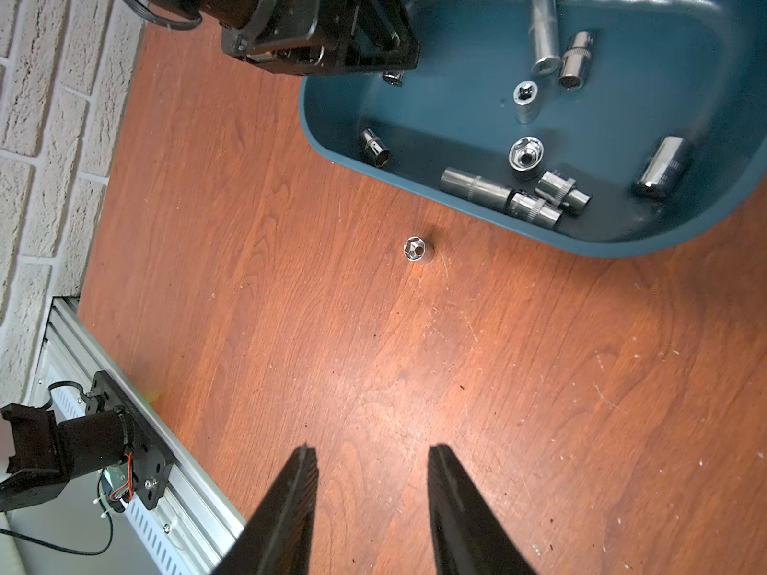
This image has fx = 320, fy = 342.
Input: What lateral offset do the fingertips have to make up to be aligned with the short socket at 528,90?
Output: 0.091 metres to the right
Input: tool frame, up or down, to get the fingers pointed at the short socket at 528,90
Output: up
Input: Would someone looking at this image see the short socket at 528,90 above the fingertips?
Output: yes
